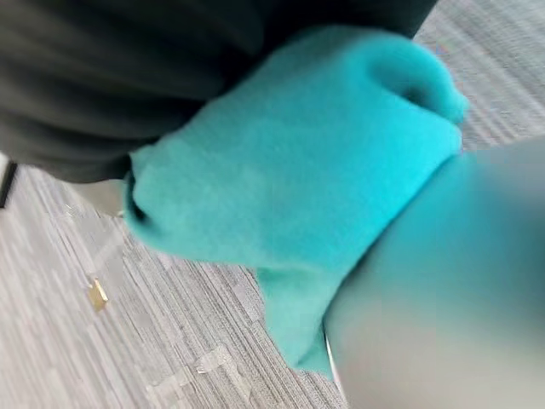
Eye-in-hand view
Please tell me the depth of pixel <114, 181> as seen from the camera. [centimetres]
The depth is 8.4cm.
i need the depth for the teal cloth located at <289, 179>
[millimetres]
Close to 66mm.
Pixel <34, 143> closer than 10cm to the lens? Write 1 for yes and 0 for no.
1
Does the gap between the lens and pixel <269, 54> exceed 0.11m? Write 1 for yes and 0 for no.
0
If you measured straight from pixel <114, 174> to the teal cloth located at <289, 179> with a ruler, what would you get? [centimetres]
Looks like 5.3cm.
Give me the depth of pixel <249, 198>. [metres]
Roughly 0.069m from the viewpoint.
